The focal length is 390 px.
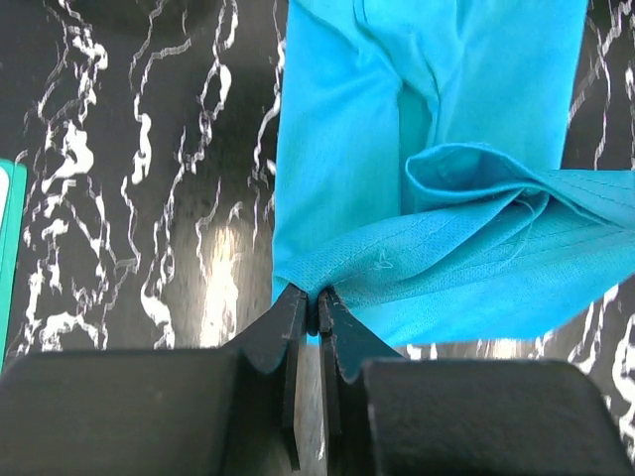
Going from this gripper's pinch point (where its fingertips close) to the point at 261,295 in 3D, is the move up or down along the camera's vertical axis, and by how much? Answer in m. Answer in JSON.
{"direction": "down", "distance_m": 0.024}

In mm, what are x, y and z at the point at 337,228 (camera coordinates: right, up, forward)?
(14, 10, 294)

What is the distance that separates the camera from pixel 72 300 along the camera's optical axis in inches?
12.27

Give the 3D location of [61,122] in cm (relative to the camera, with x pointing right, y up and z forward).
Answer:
(-20.5, 9.5, 30.4)

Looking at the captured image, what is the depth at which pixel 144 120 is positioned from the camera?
303 millimetres

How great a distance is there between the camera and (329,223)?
0.29 meters

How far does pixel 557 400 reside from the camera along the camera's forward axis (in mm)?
32

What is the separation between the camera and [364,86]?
290 millimetres

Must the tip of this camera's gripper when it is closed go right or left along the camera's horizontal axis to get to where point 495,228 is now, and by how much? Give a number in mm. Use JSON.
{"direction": "right", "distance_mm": 79}

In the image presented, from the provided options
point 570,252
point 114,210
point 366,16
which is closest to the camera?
point 570,252

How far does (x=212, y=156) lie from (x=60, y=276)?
0.520ft

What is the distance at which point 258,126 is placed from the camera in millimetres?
303

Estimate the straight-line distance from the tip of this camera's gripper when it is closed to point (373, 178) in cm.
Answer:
16.5

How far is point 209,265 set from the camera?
0.31 metres

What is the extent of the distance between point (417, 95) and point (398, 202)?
83 millimetres

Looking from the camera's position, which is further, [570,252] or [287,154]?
[287,154]

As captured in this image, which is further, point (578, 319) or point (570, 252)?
point (578, 319)

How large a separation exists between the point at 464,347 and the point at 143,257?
269 mm

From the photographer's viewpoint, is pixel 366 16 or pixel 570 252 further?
pixel 366 16

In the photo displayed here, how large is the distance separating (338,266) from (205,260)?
199mm

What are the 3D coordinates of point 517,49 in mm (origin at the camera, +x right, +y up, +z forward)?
(151, 147, 292)

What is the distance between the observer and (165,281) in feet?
1.02

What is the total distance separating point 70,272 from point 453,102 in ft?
1.08

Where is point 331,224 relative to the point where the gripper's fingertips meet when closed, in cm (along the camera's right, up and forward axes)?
(1.2, 3.2, 14.6)

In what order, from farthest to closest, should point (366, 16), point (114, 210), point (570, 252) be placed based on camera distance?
1. point (114, 210)
2. point (366, 16)
3. point (570, 252)

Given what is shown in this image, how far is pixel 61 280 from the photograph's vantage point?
0.31 metres

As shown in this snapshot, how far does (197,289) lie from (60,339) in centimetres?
12.2
